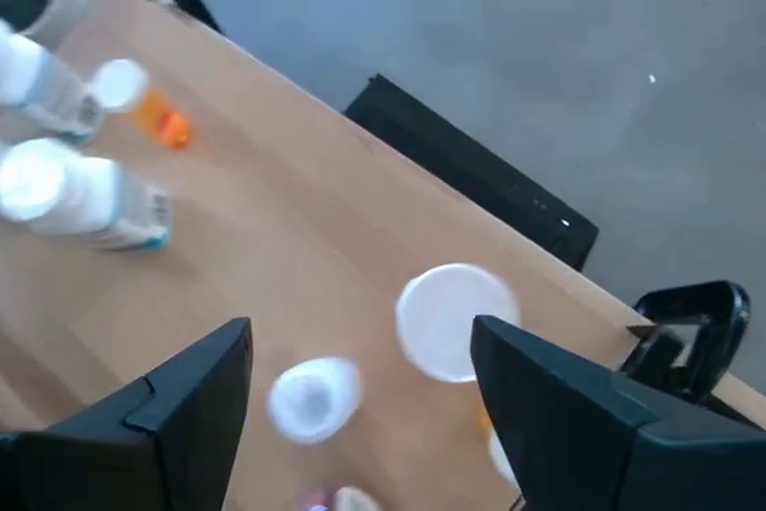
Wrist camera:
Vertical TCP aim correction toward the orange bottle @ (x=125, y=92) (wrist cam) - Up
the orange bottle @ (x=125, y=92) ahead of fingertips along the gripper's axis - 14.8 centimetres
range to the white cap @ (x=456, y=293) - 17.8 centimetres
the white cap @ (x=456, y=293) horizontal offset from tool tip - Right: 4.0 centimetres
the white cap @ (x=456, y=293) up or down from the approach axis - Down
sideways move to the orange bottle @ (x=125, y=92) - Left: 11.2 centimetres
